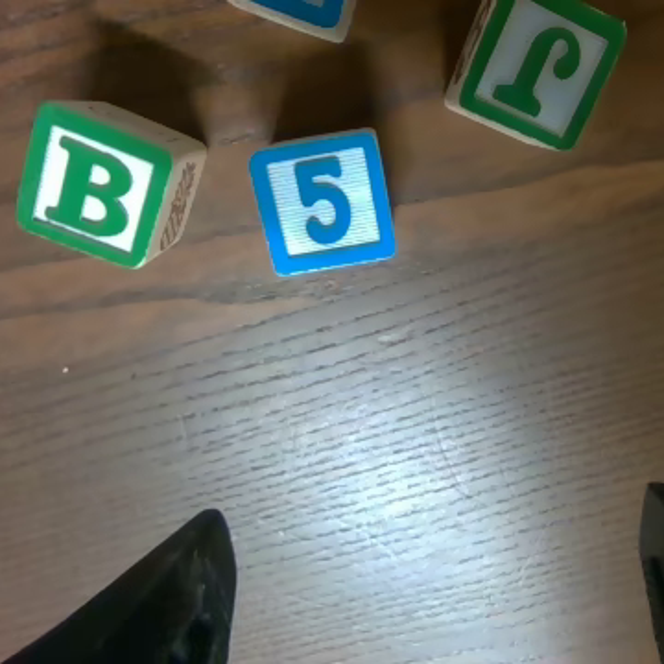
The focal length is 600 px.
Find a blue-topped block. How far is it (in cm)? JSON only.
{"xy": [320, 183], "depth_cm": 13.8}
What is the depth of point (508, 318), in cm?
18.5
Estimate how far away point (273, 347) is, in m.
0.183
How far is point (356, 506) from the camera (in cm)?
20.6
